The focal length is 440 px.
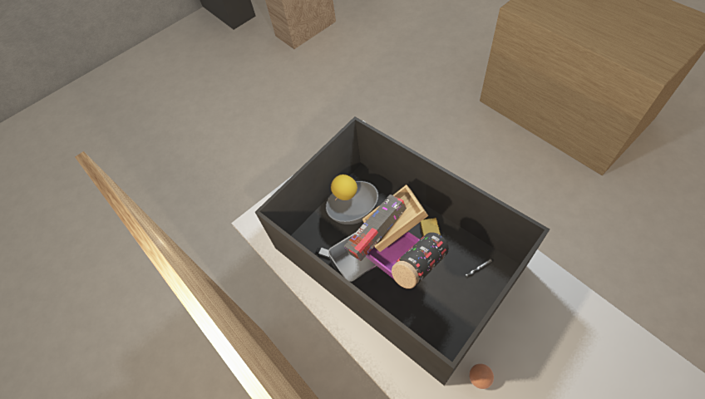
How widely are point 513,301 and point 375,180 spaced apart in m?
0.539

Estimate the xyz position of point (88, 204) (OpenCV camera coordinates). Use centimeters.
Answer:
(-153.6, 2.7, 253.4)

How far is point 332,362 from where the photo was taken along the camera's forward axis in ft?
6.389

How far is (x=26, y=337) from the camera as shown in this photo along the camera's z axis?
84.28 inches

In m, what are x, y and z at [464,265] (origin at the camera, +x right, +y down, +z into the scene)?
(0.313, 0.185, 1.218)

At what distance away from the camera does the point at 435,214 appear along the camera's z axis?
1310 millimetres

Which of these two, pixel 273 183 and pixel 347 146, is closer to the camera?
pixel 347 146

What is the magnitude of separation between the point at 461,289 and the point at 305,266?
0.429 m

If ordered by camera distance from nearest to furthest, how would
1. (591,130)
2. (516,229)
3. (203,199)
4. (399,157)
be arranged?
(516,229), (399,157), (591,130), (203,199)

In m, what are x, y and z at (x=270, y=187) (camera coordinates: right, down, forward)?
(-0.466, -0.069, 2.478)

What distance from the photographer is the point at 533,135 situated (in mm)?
2498

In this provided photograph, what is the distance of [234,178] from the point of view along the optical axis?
253.5 cm

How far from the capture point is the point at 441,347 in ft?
3.643

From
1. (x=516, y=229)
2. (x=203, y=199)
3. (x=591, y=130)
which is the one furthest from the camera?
(x=203, y=199)

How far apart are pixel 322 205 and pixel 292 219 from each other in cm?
12.9

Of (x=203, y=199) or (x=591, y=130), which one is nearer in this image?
(x=591, y=130)

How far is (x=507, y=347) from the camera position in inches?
43.21

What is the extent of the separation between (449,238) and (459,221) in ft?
0.191

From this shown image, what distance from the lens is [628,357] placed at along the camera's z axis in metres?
1.060

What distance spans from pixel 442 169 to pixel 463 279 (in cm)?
31.2

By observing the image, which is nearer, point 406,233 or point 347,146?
point 406,233

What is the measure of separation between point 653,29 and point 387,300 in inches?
70.56

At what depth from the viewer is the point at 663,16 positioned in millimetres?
1986
